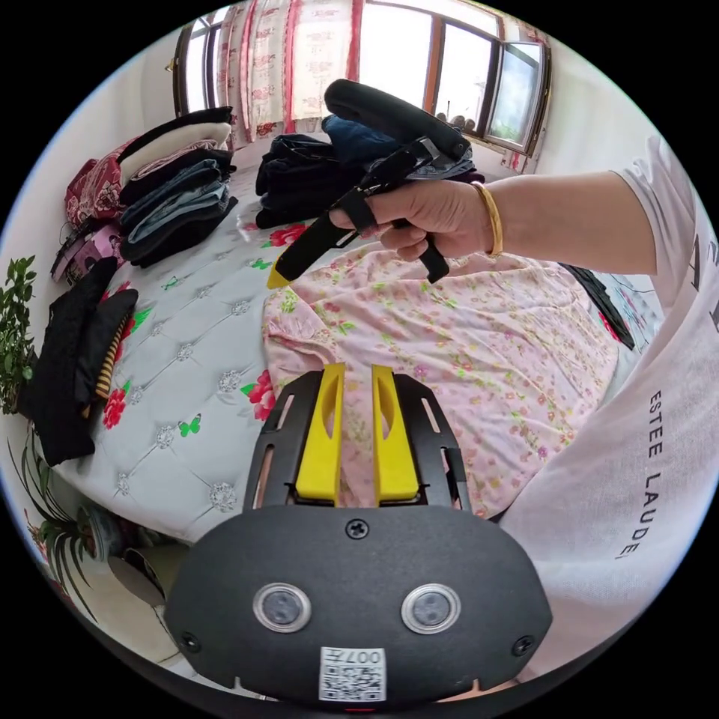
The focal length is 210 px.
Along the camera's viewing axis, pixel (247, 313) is twenty-nine centimetres out.
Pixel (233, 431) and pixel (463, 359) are twenty-nine centimetres apart.
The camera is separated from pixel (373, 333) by twenty-six centimetres.
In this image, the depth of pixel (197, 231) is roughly forty centimetres.
